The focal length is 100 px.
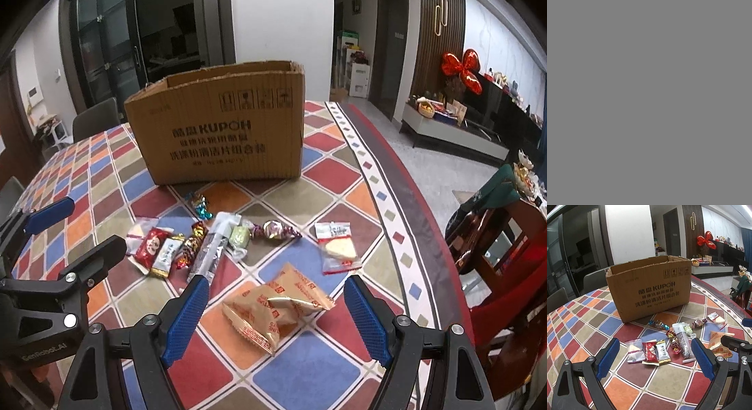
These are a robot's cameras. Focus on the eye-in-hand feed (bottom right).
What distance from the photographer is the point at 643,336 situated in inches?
9.50

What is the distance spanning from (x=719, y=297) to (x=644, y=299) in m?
0.313

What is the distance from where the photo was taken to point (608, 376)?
15.9 centimetres

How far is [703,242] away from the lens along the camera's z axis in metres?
1.788

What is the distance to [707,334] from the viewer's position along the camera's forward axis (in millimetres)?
210

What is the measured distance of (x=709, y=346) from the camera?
0.172 m

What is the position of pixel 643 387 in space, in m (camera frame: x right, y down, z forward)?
(-0.014, 0.152, 0.139)

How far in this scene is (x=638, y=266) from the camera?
335 mm

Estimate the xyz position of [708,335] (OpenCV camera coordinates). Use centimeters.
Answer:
(14.9, 7.1, 20.7)

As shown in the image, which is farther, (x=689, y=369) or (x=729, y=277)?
(x=729, y=277)

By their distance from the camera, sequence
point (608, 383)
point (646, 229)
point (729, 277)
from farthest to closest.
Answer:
1. point (729, 277)
2. point (646, 229)
3. point (608, 383)

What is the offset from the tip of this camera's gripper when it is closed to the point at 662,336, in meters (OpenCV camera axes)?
(0.026, 0.031, 0.104)

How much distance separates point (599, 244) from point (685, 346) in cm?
153.9

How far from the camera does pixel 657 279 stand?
0.771 feet

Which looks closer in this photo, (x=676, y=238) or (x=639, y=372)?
(x=639, y=372)

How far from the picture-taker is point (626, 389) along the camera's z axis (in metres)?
0.137

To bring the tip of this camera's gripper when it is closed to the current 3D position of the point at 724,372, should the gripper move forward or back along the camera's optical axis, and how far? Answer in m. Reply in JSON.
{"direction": "back", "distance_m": 0.084}

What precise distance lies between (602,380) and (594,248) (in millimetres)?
1628

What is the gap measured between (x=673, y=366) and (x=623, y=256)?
1.327 meters

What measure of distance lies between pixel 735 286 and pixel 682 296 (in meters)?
1.896

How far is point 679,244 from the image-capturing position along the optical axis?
228.3cm

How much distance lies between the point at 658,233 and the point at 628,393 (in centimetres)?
420.8

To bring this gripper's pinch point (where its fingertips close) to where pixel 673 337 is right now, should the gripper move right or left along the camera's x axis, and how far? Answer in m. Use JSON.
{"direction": "right", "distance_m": 0.046}

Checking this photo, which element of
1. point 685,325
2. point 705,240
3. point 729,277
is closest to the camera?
point 685,325

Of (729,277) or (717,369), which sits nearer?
(717,369)

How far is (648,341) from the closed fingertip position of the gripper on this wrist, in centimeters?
10.0

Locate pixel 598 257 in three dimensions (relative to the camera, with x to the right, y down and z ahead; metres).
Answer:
(-0.799, -0.789, 1.213)
